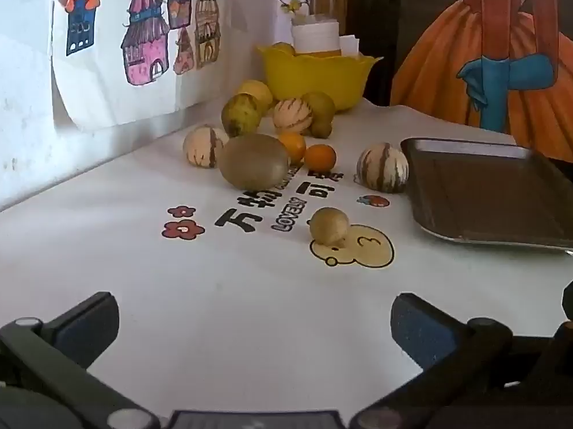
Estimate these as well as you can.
With the gripper opened to 1 in, will the brown kiwi fit between the fingers? Return a boolean.
False
Edge to edge, how wide is the small tan fruit?
1.2 in
Nearer to camera: the white table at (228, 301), or the yellow bowl?
The white table
distance camera the brown kiwi
14.4 in
Which is further into the scene, the small tan fruit or the empty metal tray?
The empty metal tray
